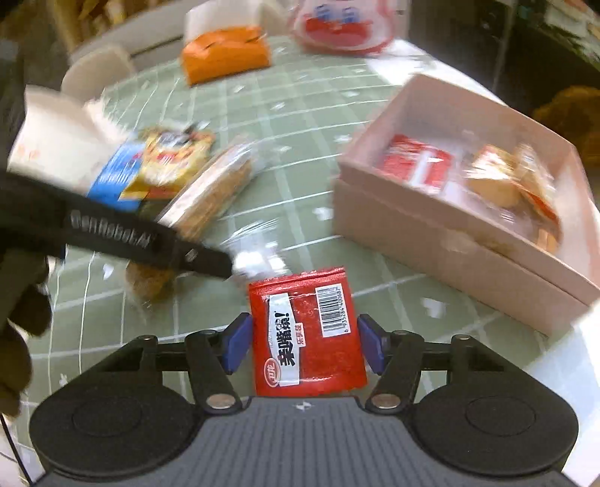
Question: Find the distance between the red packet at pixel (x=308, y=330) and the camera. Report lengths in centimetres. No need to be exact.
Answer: The camera is 12 centimetres from the red packet at pixel (x=308, y=330).

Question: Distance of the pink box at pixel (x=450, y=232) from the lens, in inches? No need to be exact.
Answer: 6 inches.

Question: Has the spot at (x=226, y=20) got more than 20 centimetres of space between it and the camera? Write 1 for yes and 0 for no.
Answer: 1

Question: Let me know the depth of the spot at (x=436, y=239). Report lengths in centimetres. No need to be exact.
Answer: Close to 16 centimetres.

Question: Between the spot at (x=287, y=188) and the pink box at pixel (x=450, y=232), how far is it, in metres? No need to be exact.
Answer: 0.15 metres or so.

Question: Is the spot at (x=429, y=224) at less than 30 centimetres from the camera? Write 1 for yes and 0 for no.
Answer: 1

